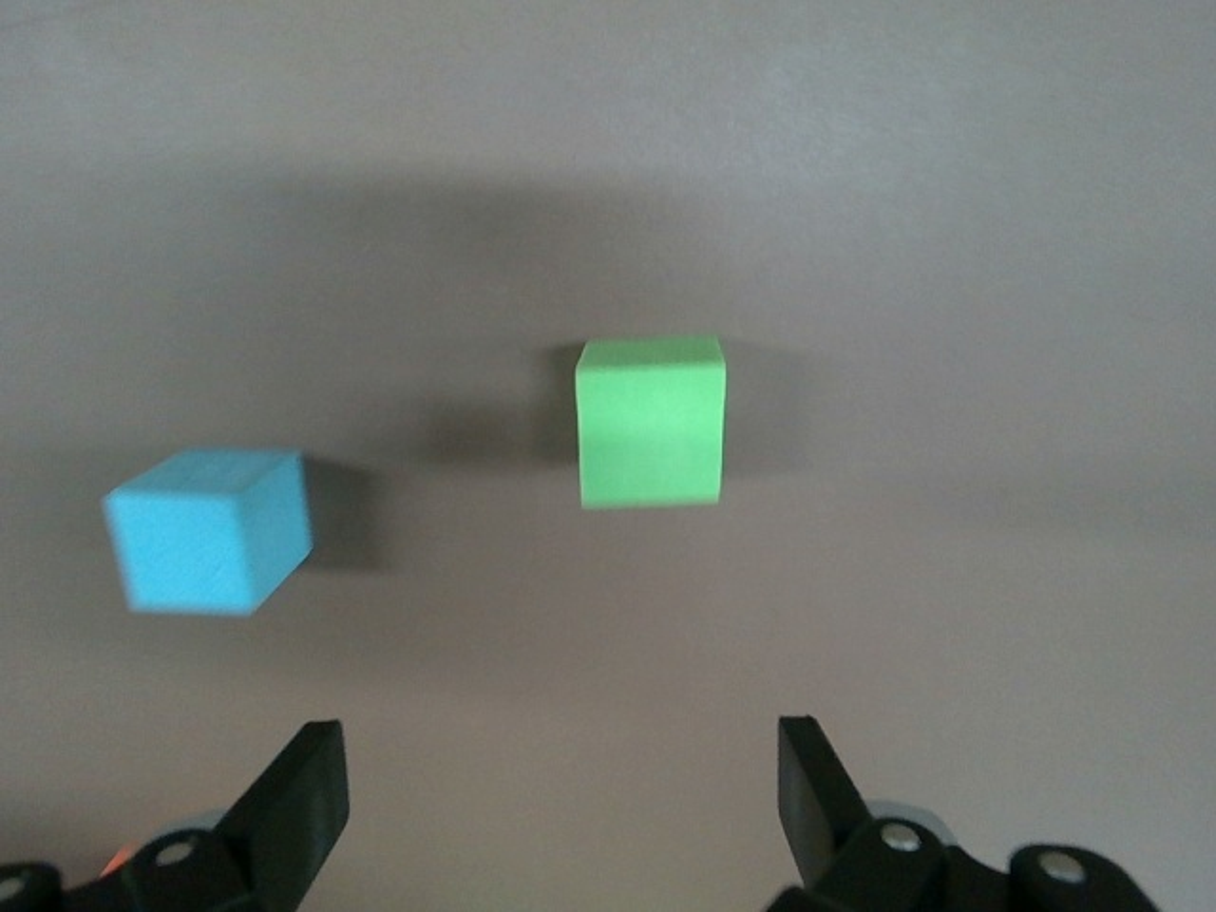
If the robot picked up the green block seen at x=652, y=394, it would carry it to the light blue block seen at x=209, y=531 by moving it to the left in the frame.
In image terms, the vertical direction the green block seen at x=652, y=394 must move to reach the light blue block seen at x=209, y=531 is down.
